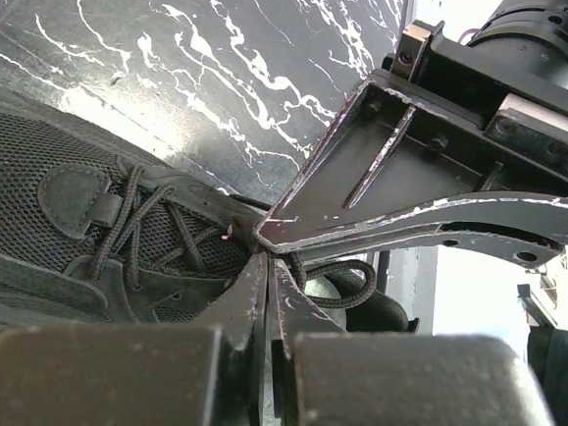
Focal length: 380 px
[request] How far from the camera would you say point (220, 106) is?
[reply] 296 millimeters.
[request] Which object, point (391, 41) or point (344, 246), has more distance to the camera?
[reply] Point (391, 41).
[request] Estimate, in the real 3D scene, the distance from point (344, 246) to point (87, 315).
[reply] 109 millimeters.
